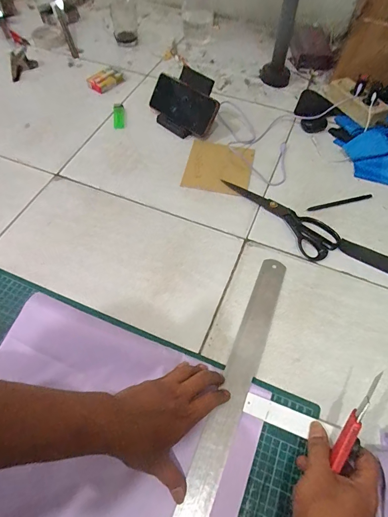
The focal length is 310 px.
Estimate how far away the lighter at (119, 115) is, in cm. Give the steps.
Edges: (118, 103), (119, 129)
True span parallel to the image plane: about 5.9 cm
Span in the image = sqrt((119 - 118)^2 + (129 - 103)^2) = 26 px
Distance from the camera = focal length * true span / span in the image = 310 * 5.9 / 26 = 70.3 cm
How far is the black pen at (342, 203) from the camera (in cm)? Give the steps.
Edges: (306, 210), (372, 195)
True span parallel to the image plane: about 12.9 cm
Span in the image = sqrt((372 - 306)^2 + (210 - 195)^2) = 68 px
Distance from the camera = focal length * true span / span in the image = 310 * 12.9 / 68 = 58.8 cm
